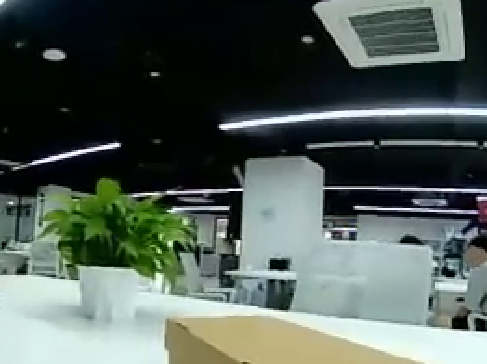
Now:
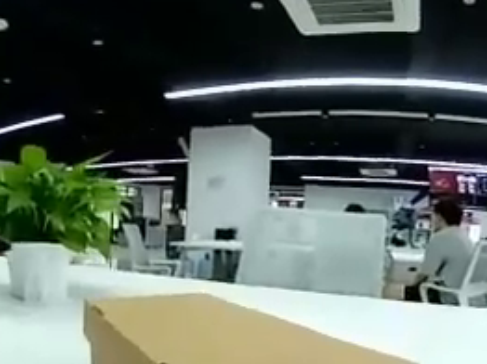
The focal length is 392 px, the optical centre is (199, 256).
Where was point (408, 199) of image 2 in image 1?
[458, 229]
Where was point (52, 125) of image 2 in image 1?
[109, 153]
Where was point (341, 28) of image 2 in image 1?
[389, 60]
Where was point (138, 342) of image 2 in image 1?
[222, 348]
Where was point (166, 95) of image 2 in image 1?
[221, 126]
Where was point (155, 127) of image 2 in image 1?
[211, 157]
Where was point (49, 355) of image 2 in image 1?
out of view
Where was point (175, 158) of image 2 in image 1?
[230, 188]
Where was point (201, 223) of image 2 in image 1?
[255, 253]
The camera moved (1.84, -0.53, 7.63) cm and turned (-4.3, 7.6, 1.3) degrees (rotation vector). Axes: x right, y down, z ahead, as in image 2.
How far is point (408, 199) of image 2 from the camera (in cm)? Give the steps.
Match in image 1: (458, 229)
Lens distortion: too large to triangulate
Estimated depth ≈ 477.1 cm
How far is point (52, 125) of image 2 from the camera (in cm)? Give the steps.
Match in image 1: (109, 153)
Lens distortion: too large to triangulate
Estimated depth ≈ 504.4 cm
